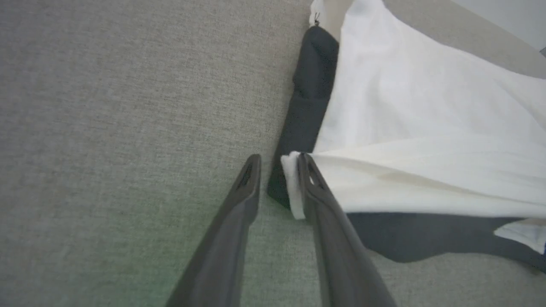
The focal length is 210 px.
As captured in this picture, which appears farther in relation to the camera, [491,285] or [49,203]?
[491,285]

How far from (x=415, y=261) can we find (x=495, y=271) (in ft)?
0.281

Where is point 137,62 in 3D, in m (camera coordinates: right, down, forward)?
(-0.079, -0.050, 0.122)

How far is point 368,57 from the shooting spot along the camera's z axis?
16.9 cm

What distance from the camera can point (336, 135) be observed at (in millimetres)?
140

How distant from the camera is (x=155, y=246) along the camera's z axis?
99 millimetres

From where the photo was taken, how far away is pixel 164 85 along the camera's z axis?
0.122m

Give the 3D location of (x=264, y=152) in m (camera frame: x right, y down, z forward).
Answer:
(-0.004, 0.004, 0.125)

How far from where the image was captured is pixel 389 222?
139 millimetres

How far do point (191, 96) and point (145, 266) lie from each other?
90mm

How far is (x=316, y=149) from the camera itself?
0.134 metres

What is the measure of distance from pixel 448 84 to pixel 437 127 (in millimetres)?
61

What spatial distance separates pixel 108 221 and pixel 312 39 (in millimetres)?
171

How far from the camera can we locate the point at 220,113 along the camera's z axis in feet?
0.411

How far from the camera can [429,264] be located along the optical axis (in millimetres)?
141

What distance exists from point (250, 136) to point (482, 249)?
0.660ft

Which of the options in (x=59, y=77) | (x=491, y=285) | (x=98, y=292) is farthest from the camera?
(x=491, y=285)

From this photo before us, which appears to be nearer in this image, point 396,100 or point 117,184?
point 117,184

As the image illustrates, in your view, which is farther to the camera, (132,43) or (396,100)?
(396,100)

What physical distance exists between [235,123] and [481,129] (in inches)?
8.83

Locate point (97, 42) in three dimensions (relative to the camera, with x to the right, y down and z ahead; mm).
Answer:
(-102, -61, 120)

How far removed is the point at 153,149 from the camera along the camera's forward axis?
11.0 centimetres

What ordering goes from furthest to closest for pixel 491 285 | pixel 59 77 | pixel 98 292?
pixel 491 285 > pixel 59 77 > pixel 98 292
